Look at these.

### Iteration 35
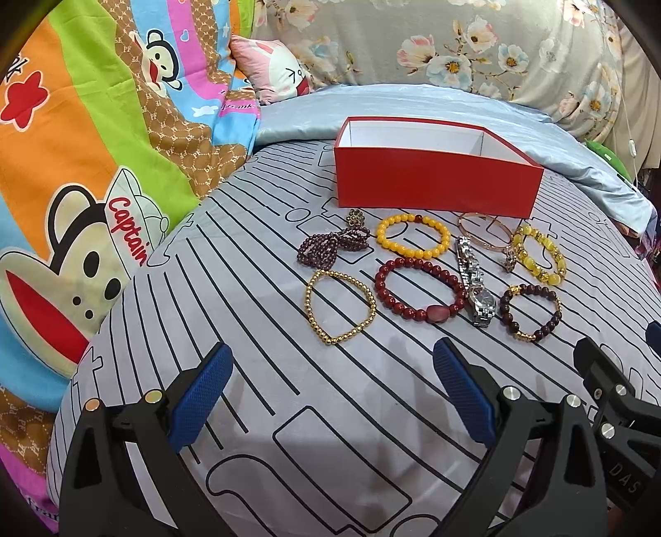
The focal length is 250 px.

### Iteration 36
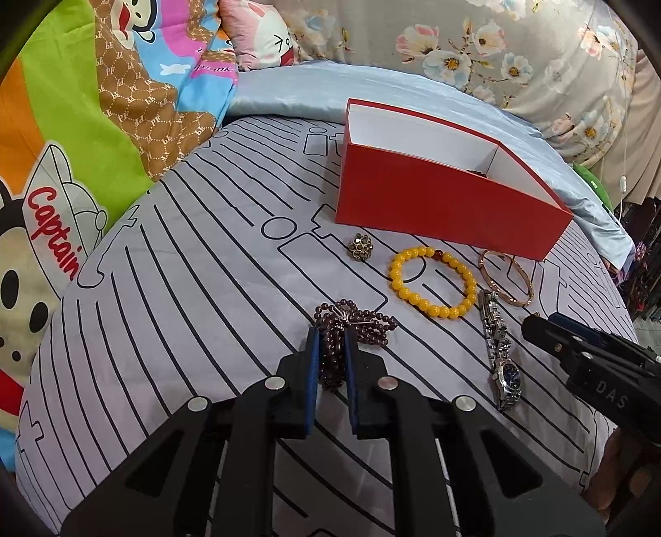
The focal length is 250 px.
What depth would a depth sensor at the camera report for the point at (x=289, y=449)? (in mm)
92
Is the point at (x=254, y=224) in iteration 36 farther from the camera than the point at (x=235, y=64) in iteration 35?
No
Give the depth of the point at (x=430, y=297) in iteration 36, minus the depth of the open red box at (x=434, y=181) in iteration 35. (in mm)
-65
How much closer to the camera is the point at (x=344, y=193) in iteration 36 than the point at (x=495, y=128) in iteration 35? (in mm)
279
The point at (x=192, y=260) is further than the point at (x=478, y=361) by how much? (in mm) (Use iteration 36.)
22
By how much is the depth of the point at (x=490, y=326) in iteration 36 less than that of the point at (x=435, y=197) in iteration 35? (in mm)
91
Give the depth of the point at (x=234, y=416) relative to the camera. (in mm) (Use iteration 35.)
118
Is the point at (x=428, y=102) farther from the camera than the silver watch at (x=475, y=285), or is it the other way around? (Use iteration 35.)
point at (x=428, y=102)
